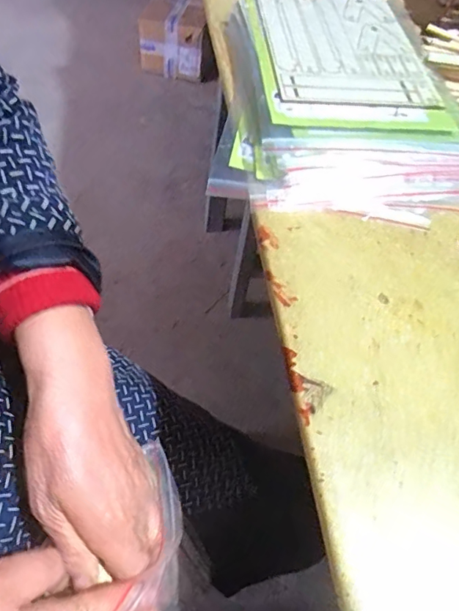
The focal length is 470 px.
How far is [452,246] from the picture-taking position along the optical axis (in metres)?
0.33

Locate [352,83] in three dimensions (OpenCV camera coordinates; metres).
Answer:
(0.098, -0.177, 0.381)

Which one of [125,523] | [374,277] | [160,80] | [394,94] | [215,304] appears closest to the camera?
[125,523]

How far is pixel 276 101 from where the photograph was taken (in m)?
0.36

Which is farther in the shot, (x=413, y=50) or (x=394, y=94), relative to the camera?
(x=413, y=50)

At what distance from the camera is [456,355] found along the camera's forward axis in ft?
0.93

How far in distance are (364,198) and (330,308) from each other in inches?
3.78

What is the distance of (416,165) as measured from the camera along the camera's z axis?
34.8 centimetres

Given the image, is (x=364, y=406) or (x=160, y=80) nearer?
(x=364, y=406)

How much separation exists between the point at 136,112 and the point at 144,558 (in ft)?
4.92

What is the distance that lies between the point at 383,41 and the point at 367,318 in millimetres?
275

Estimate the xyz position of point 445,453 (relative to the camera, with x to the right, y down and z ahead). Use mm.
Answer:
(110, 76, 250)

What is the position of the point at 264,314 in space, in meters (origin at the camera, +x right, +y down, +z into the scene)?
(0.077, 0.020, 1.076)

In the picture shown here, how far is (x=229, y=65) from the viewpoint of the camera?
1.377 ft

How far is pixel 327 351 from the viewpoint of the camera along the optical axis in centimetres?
27.4

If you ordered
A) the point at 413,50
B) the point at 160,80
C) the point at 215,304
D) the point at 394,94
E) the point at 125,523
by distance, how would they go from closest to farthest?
the point at 125,523
the point at 394,94
the point at 413,50
the point at 215,304
the point at 160,80

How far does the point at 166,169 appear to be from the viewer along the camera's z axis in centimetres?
140.7

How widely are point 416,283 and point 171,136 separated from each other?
4.155 ft

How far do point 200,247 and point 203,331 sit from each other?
0.25 m

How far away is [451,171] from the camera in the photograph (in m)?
0.35

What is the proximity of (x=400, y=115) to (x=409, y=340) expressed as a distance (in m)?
0.19

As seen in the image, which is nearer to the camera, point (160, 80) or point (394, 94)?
point (394, 94)

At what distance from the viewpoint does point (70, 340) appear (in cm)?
28.5
